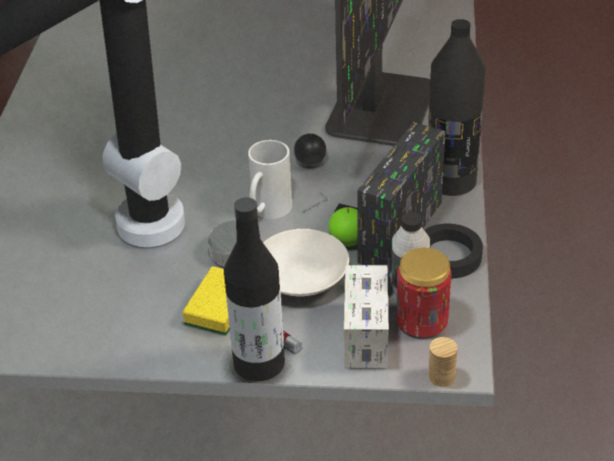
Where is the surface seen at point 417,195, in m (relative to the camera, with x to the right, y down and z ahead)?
(0.177, -0.056, 1.853)

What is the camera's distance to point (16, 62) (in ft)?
13.536

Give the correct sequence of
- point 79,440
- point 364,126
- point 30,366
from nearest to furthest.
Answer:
point 30,366, point 364,126, point 79,440

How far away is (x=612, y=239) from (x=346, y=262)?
66.78 inches

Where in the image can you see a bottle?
(458, 107)

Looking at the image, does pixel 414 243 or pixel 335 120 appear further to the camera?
pixel 335 120

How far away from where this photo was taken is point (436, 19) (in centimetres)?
243.3

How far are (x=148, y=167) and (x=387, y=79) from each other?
0.625 meters

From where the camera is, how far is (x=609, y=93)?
12.671 ft

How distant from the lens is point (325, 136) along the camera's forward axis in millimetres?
2133

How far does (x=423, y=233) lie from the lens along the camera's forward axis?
5.728 ft

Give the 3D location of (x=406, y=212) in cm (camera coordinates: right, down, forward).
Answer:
(15.6, -2.8, 182.9)

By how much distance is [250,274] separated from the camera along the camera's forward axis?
5.112ft

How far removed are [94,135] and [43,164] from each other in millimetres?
116

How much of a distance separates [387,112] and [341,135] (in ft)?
0.355

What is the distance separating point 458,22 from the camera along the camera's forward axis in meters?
1.826

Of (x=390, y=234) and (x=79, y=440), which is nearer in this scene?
(x=390, y=234)

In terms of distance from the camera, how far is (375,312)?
167.0cm
